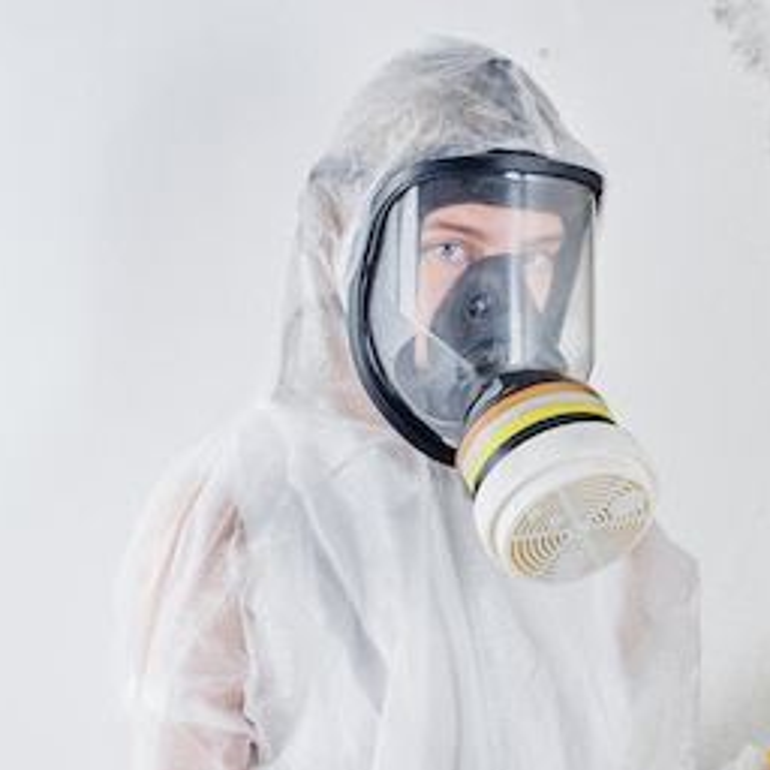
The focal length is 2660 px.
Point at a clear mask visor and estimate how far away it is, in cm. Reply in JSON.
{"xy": [479, 290], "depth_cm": 162.6}
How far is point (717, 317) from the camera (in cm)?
202.4
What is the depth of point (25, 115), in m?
1.725
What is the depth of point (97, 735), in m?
1.769
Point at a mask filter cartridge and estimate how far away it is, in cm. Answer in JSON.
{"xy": [554, 482], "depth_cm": 154.3}
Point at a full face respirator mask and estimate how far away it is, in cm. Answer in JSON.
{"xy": [500, 356], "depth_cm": 162.7}
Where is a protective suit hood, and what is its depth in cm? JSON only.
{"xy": [365, 169], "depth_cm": 164.5}
